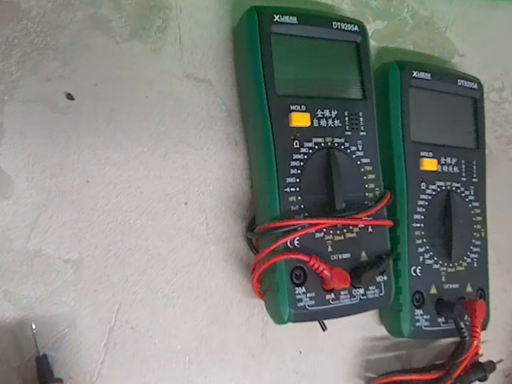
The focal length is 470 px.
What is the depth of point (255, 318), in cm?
27.3
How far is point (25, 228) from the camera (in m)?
0.23
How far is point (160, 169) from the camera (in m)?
0.26
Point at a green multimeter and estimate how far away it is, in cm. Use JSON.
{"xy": [430, 100], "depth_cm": 31.4}
